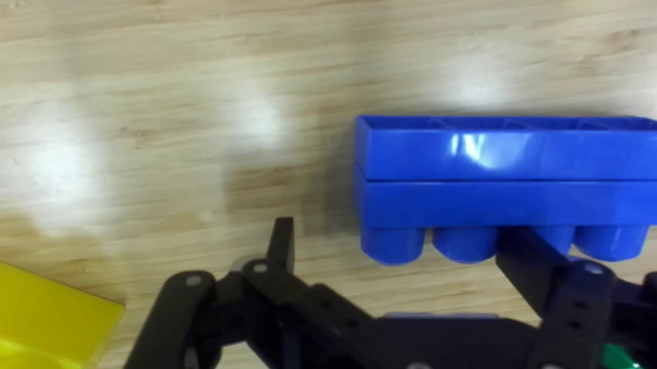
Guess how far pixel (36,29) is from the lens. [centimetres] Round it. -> 14
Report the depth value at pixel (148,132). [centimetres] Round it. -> 15
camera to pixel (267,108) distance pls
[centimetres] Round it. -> 15
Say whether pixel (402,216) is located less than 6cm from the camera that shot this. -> Nope
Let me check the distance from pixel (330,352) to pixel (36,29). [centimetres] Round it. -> 15
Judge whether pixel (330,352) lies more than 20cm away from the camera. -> Nope
